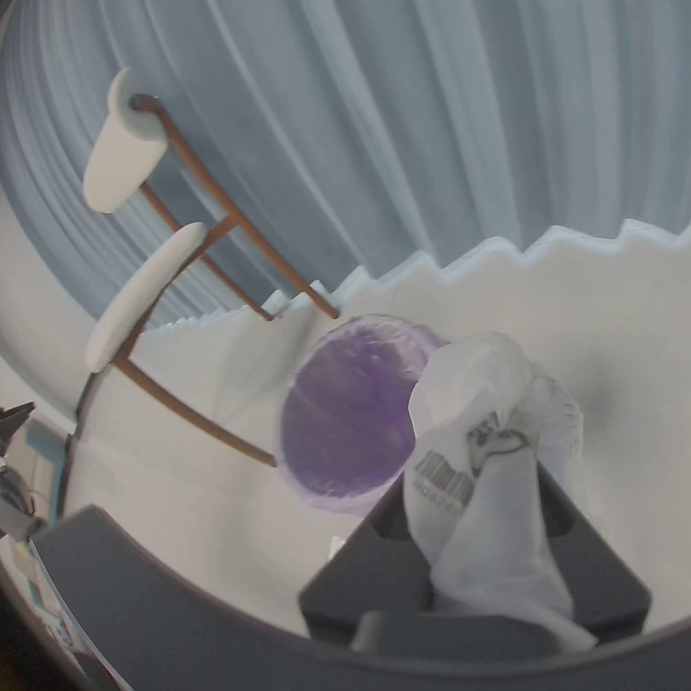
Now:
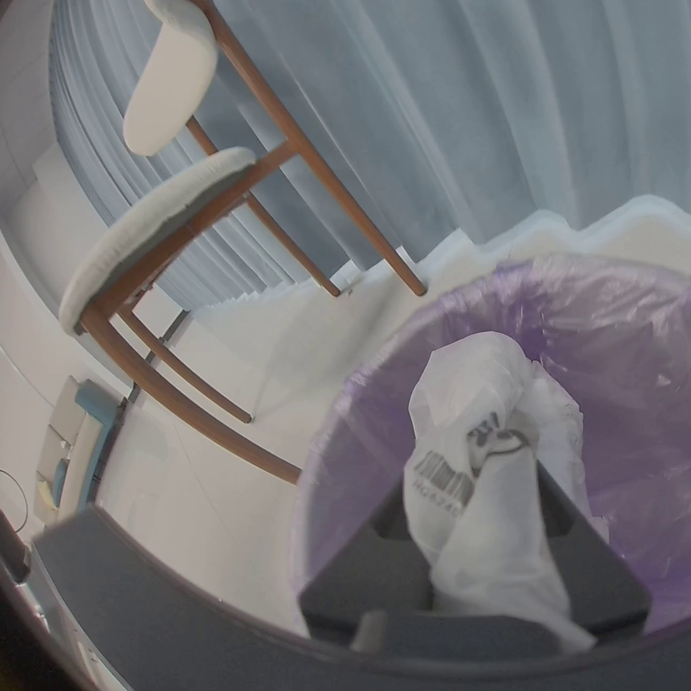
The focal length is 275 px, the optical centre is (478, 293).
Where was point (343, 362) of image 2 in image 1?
[281, 373]
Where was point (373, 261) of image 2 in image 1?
[295, 292]
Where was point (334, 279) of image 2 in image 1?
[265, 306]
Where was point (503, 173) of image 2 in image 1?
[387, 228]
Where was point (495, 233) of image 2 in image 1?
[386, 270]
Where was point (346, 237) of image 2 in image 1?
[272, 274]
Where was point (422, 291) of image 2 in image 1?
[335, 315]
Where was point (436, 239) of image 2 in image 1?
[344, 274]
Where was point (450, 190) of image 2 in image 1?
[349, 243]
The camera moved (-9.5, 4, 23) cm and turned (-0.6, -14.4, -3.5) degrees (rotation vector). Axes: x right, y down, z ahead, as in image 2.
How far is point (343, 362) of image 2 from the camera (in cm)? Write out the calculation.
In image 1: (281, 373)
Lens distortion: too large to triangulate
Depth ≈ 52.8 cm
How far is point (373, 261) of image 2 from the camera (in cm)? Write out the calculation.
In image 1: (295, 292)
Lens distortion: too large to triangulate
Depth ≈ 71.8 cm
